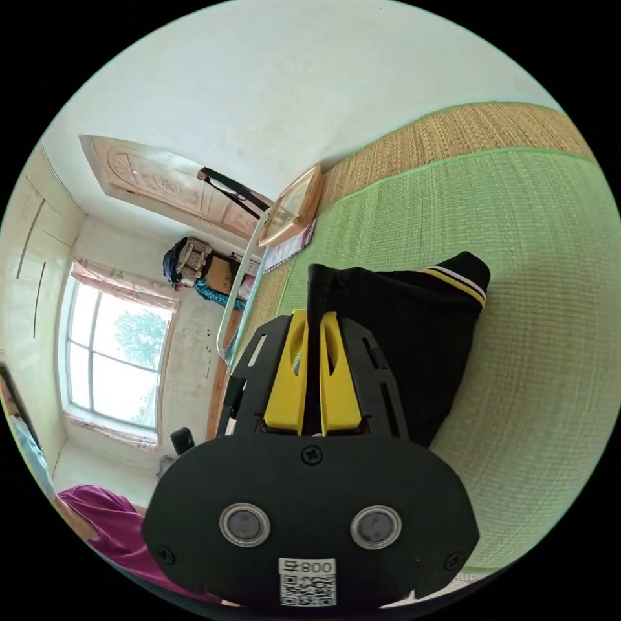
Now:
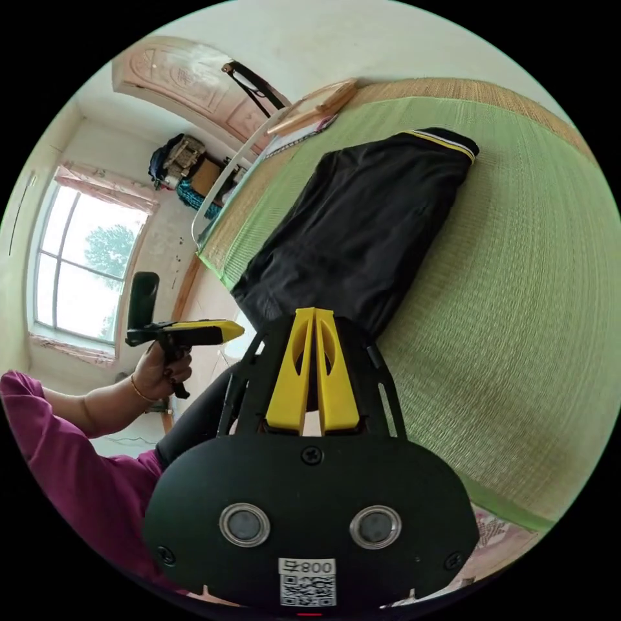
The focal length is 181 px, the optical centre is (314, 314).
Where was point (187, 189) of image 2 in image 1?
[204, 288]
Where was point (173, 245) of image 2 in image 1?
[201, 337]
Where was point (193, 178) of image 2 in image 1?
[206, 276]
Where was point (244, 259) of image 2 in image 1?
hidden
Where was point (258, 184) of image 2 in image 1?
[265, 310]
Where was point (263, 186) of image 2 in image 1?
[270, 315]
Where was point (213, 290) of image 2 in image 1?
hidden
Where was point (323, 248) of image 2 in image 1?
hidden
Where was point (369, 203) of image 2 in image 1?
hidden
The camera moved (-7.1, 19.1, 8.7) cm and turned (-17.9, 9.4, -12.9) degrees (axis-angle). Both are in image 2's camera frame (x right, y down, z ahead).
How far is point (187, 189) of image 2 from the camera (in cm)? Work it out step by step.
Same point in image 1: (204, 288)
Lens distortion: too large to triangulate
Depth ~ 146.3 cm
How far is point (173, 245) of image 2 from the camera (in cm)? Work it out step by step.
Same point in image 1: (201, 337)
Lens distortion: too large to triangulate
Depth ~ 210.4 cm
